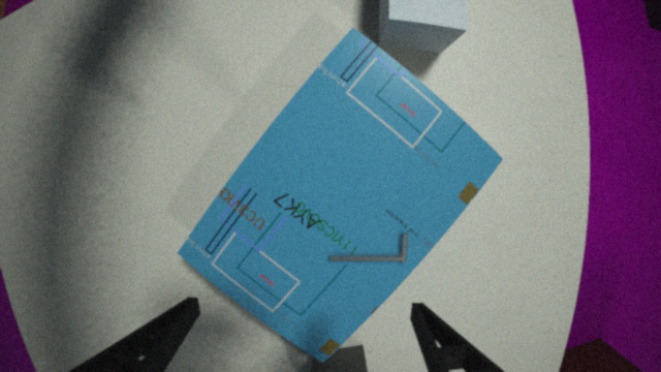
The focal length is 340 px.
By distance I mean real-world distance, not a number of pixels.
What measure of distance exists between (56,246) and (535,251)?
41.0 cm

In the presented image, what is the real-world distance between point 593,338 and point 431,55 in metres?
1.50

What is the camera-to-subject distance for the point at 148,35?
211mm

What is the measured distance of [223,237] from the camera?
19.1cm

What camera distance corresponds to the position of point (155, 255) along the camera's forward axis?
0.753 ft

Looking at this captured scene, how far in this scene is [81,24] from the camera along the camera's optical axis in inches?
8.22

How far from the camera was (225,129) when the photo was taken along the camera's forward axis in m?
0.22

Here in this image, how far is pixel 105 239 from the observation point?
0.23m

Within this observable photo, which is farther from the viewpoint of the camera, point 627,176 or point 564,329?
point 627,176

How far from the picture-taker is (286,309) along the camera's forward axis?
0.20 m

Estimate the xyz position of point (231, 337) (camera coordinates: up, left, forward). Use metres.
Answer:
(-0.118, 0.077, 0.236)

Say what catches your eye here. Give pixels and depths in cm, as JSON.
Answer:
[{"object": "hex key", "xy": [377, 257], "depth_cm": 18.7}, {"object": "book", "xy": [339, 197], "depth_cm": 18.7}]

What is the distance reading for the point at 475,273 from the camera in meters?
0.23

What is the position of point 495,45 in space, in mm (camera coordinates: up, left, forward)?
(101, -119, 208)

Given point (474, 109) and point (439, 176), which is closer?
point (439, 176)

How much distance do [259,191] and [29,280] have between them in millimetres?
290

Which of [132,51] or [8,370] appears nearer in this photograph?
[132,51]

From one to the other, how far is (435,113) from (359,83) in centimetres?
4.6
